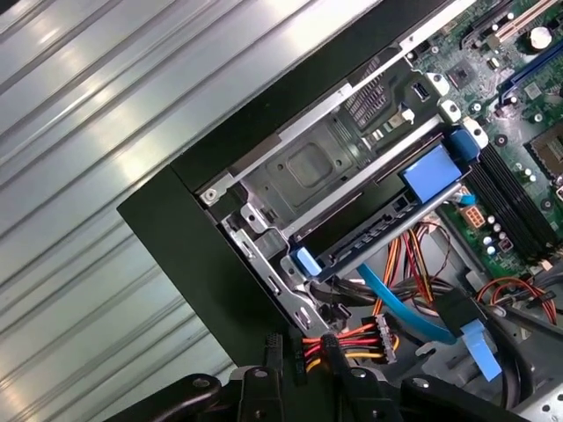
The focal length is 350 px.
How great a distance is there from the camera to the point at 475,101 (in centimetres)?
32.8

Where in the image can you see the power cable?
[351,338]

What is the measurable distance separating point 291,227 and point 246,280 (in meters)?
0.04

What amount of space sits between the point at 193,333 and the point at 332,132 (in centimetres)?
24.9

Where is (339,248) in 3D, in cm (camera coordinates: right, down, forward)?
(3.3, 1.8, 19.5)

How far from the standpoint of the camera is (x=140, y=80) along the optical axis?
1.145ft

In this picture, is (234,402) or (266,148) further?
(266,148)

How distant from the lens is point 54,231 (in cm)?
35.6

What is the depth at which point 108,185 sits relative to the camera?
355mm

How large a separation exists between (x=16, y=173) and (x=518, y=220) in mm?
500

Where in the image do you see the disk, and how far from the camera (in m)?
(369,229), 0.194 m

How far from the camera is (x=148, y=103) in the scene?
35.0 centimetres

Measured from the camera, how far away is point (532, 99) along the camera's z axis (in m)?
0.33

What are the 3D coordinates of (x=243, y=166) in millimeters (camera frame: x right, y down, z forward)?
(-20, -25, 179)

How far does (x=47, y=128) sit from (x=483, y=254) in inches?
17.83

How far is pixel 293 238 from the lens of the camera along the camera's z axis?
19.6 cm

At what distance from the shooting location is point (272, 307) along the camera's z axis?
0.18 metres

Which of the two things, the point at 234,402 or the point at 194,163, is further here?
the point at 194,163

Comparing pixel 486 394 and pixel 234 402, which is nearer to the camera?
pixel 234 402
